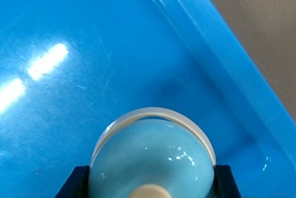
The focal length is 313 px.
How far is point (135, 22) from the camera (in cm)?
18.6
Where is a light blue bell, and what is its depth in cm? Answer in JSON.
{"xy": [152, 189], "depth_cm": 12.6}
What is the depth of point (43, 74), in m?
0.194
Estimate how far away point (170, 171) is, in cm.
13.1
